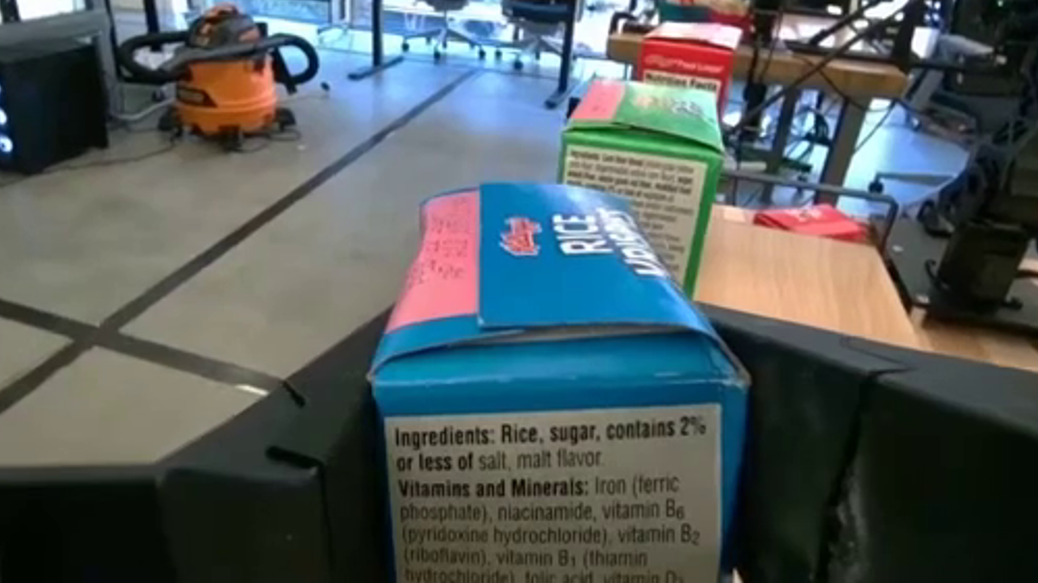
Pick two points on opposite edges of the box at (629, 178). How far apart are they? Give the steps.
True size ≈ 4.2 cm
Endpoints: (561, 163), (713, 197)
Apparent size = √((713 - 561)² + (197 - 163)²) = 156 px
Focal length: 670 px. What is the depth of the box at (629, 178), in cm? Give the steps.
Depth = focal length × true size / apparent size = 670 × 4.2 / 156 = 18.0 cm
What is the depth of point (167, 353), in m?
1.856
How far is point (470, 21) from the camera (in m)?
5.131
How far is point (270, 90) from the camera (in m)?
3.339
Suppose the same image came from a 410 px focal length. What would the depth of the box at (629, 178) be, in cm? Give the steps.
Depth = focal length × true size / apparent size = 410 × 4.2 / 156 = 11.0 cm
